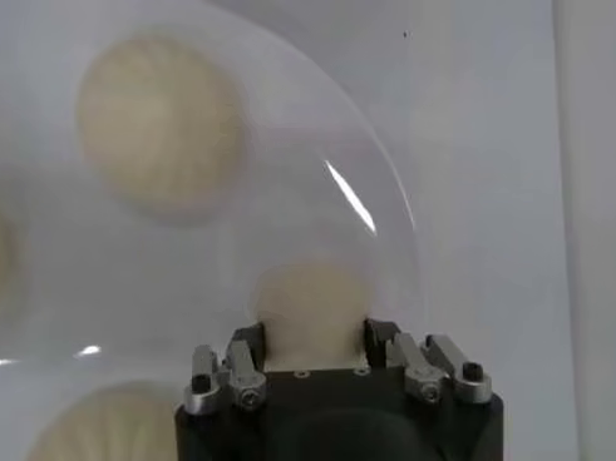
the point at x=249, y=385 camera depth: 14.2 centimeters
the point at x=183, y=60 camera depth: 22.2 centimeters
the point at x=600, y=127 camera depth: 32.1 centimeters
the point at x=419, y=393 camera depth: 14.5 centimeters
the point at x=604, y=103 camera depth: 31.8 centimeters
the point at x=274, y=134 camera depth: 24.4 centimeters
